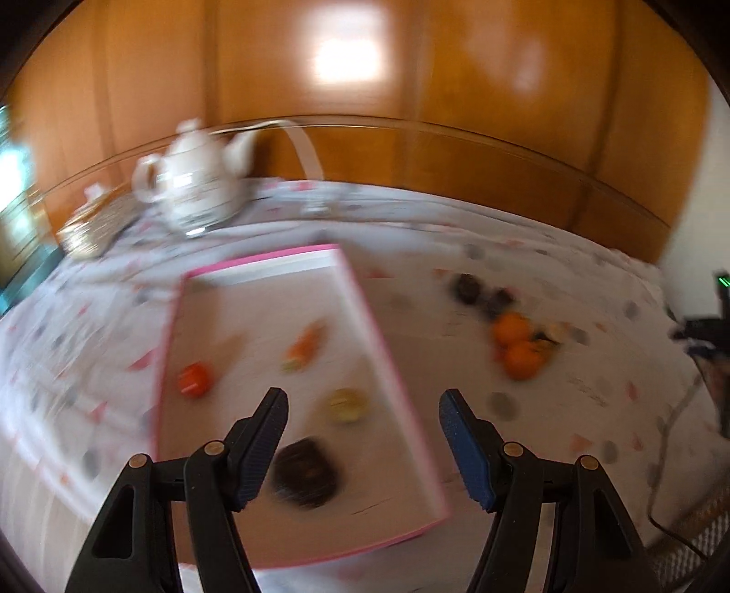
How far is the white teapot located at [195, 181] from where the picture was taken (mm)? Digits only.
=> 342
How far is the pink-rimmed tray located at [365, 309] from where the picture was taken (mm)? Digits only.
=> 252
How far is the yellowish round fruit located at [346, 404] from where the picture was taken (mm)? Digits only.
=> 195
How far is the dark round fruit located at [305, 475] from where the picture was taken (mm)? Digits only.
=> 151
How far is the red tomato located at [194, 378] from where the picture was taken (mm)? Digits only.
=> 196
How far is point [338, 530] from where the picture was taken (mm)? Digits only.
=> 147
